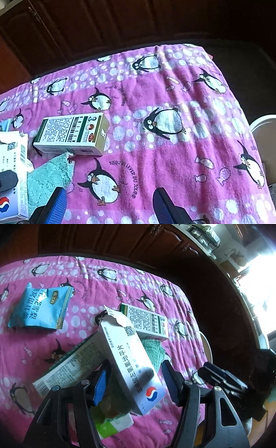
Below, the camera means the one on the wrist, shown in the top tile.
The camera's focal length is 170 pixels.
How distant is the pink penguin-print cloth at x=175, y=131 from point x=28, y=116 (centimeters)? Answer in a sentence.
That's roughly 28.3 cm.
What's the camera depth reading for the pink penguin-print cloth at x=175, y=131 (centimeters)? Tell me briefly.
Depth: 21.3 cm.
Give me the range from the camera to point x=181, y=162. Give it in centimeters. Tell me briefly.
Maybe 18.5 cm.
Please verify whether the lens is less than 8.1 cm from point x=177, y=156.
no
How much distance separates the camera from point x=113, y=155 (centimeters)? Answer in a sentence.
Point x=113, y=155 sits about 21.0 cm away.
